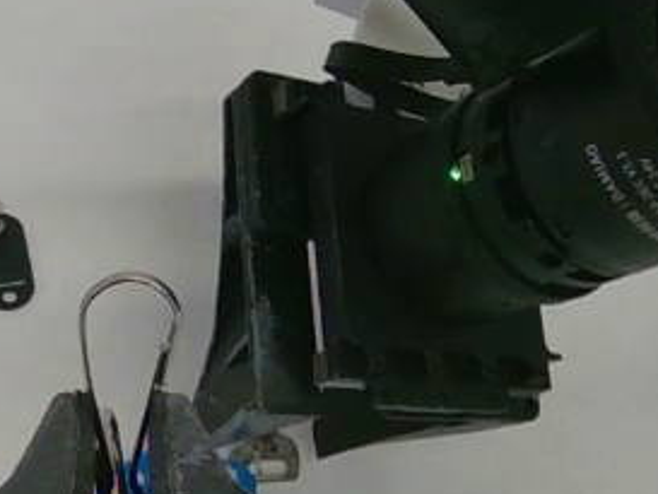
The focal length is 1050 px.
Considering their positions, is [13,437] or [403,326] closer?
[403,326]

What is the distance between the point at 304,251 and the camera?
0.983ft

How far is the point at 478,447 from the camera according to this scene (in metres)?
0.404

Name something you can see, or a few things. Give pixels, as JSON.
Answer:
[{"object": "keyring", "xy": [128, 328]}]

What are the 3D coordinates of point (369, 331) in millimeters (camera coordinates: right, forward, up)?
(9, 281, -22)

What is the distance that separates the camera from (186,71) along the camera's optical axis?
1.710 ft

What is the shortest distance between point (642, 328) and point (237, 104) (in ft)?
0.737

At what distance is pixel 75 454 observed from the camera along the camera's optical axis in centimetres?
11.1

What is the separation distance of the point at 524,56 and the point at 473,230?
4.4 centimetres

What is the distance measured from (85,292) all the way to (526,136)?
0.763ft

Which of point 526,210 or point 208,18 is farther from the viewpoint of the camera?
point 208,18

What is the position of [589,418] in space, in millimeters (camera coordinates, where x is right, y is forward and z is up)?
(97, 421, -66)

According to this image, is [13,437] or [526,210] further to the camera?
[13,437]

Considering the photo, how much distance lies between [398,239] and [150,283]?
0.175m

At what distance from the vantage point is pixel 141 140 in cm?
48.4

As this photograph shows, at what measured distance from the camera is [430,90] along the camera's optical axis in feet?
1.043

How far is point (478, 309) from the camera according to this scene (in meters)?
0.285

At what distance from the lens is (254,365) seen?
0.930 ft
